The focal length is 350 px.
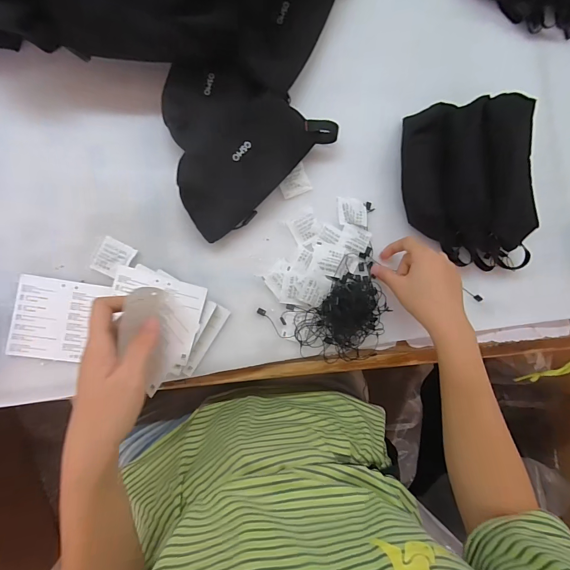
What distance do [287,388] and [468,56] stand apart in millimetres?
552

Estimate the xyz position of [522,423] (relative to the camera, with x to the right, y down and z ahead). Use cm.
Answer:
(66.9, 39.2, 92.6)

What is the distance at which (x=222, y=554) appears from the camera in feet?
0.792

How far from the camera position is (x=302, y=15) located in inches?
18.56

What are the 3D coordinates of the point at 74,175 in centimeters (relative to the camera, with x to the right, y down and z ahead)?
(-24.6, -12.6, 42.9)

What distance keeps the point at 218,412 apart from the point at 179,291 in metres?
0.163

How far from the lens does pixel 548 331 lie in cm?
48.8

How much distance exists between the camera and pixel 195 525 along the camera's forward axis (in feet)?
0.885

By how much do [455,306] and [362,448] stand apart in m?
0.193

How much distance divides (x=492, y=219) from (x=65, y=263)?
510mm

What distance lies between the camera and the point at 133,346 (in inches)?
11.16

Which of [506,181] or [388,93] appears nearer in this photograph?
[506,181]

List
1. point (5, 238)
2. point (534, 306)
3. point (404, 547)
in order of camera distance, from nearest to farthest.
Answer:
point (404, 547), point (5, 238), point (534, 306)

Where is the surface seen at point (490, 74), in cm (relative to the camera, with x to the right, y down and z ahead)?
(30.1, -30.4, 52.8)

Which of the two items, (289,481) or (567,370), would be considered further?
(567,370)

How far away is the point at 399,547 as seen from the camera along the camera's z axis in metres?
0.233

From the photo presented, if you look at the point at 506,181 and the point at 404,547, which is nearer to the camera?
the point at 404,547

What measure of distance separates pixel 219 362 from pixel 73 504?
7.57 inches

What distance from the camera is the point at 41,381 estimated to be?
17.29 inches

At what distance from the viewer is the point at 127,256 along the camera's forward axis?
41.7 centimetres

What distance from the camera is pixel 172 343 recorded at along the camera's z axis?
319mm

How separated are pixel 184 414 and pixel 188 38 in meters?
0.455

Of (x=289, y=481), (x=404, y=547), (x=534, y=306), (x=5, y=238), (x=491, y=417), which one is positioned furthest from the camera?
(x=534, y=306)
